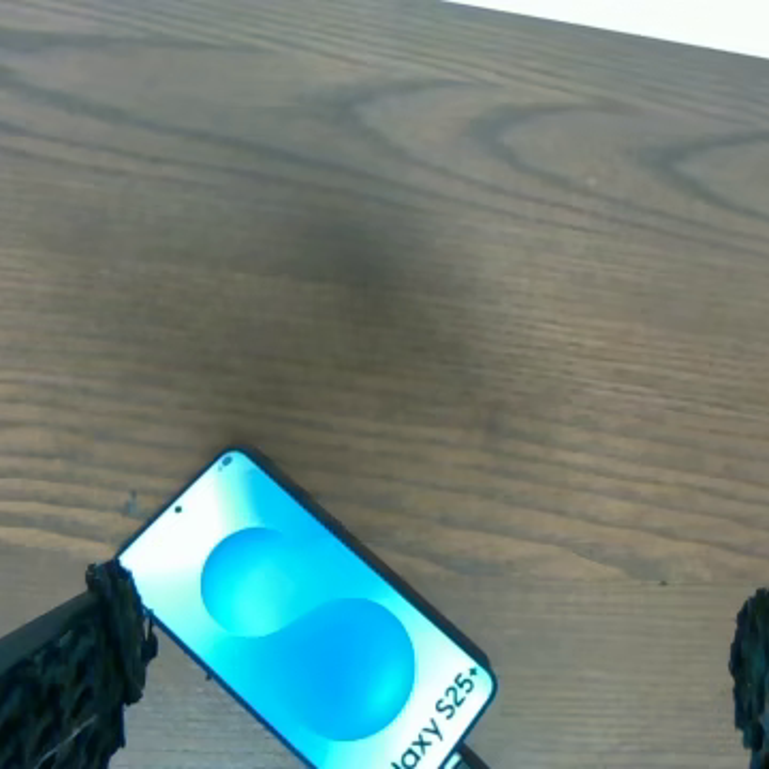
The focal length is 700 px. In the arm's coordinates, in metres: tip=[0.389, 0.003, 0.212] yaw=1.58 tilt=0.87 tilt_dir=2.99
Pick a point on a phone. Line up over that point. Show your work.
Phone: pixel (334, 652)
Spot straight below the gripper: (340, 658)
Gap right in the image: about -0.002 m
Gap up in the image: about 0.002 m
Image right, in the arm's axes = (cos(yaw), sin(yaw)) = (cos(1.58), sin(1.58)) = (-0.009, 1.000)
Image up, in the arm's axes = (-sin(yaw), cos(yaw)) = (-1.000, -0.009)
Move = gap right * image right + gap up * image up = -0.002 * (-0.009, 1.000) + 0.002 * (-1.000, -0.009) = (-0.002, -0.002) m
Goal = tip + move = (0.389, 0.003) + (-0.002, -0.002) = (0.387, 0.001) m
Distance to move = sqrt((-0.002)^2 + (-0.002)^2) = 0.003 m
Lined up before moving (within 0.02 m)? 0.003 < 0.02, so yes
